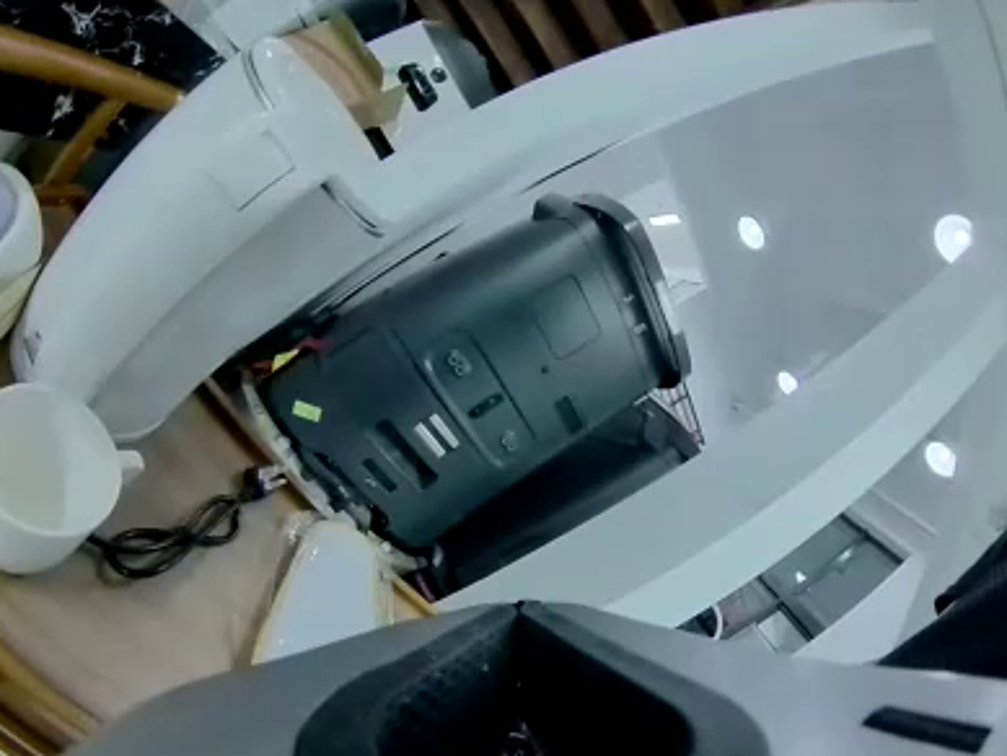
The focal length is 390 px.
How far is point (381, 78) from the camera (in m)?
0.799
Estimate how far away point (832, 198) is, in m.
2.762
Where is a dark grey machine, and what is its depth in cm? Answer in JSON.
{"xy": [459, 379], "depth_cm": 83.7}
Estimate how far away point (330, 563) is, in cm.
35.4
